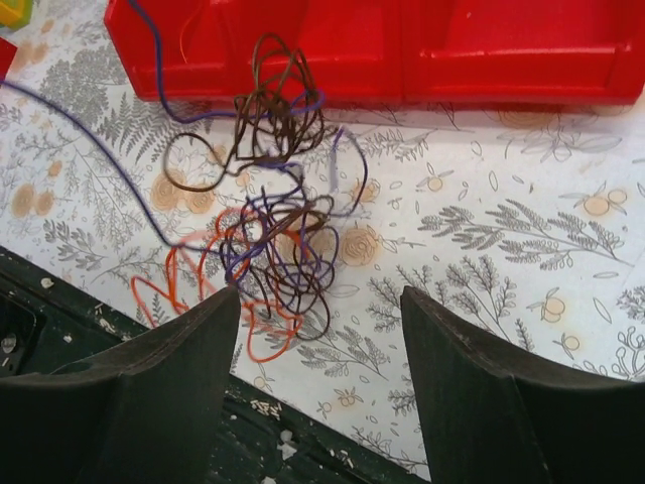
Question: In this picture, how far from the camera is the point at [126, 229] in centimeters?
Answer: 36.0 centimeters

Question: delta depth the point at [1, 213] vs the point at [465, 283] in centimeters?
Answer: 21.6 centimeters

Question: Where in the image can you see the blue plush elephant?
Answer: not in this picture

Question: closer to camera: the point at [269, 30] or the red tray seen at [484, 51]?
Answer: the red tray seen at [484, 51]

